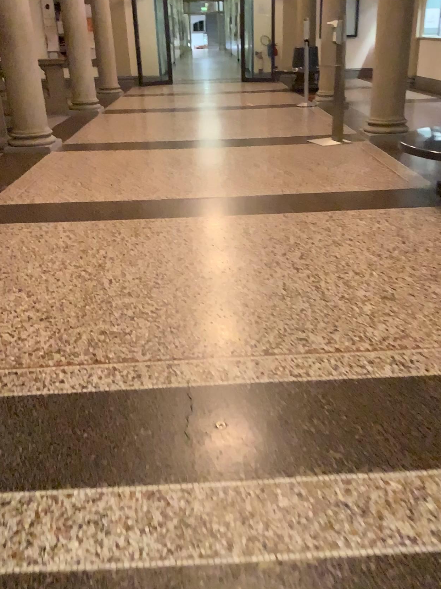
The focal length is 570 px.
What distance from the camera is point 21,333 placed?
262 cm

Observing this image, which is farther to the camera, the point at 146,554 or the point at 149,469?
the point at 149,469

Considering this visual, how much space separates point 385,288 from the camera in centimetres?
291

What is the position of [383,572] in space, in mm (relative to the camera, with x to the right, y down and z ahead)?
(405, 690, 1420)

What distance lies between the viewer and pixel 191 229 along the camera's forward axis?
3854mm

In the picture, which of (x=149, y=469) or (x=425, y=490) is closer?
(x=425, y=490)

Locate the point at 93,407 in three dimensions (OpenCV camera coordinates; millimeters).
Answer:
(-465, 414, 2094)

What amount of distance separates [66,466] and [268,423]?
2.23 ft

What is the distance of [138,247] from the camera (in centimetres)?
357

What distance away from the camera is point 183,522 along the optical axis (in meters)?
1.60

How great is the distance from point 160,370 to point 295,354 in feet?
1.85

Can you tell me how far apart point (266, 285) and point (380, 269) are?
667 millimetres

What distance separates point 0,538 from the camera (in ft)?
5.16

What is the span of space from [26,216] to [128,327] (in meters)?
2.08

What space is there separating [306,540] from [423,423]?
0.66 meters

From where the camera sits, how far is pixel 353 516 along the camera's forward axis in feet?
5.21

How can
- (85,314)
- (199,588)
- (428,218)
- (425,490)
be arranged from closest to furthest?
(199,588), (425,490), (85,314), (428,218)

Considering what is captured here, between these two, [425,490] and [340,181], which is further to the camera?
[340,181]

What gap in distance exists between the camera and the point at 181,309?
109 inches

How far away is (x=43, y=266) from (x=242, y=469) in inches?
80.9

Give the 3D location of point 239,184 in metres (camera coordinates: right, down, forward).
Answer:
(0.16, -0.95, 4.82)

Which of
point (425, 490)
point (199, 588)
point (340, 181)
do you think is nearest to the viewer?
point (199, 588)

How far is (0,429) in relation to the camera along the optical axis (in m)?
2.01
